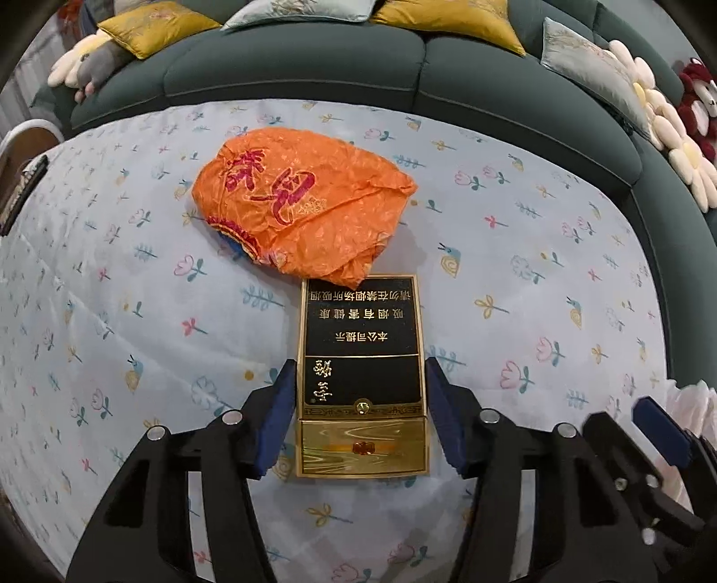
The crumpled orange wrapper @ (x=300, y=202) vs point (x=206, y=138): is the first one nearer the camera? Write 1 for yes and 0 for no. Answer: 1
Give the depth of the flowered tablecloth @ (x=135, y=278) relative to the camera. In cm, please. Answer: The flowered tablecloth @ (x=135, y=278) has a depth from the camera of 13.7 centimeters.
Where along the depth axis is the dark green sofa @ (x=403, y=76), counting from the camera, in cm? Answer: Measured from the camera, the dark green sofa @ (x=403, y=76) is 46.1 centimeters away.
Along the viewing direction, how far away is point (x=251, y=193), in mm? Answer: The camera is separated from point (x=251, y=193) by 137 millimeters.
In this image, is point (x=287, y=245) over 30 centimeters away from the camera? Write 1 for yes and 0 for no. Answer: 0
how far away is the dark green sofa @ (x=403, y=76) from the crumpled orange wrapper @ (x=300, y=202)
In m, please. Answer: The distance separating the crumpled orange wrapper @ (x=300, y=202) and the dark green sofa @ (x=403, y=76) is roughly 0.544 meters.
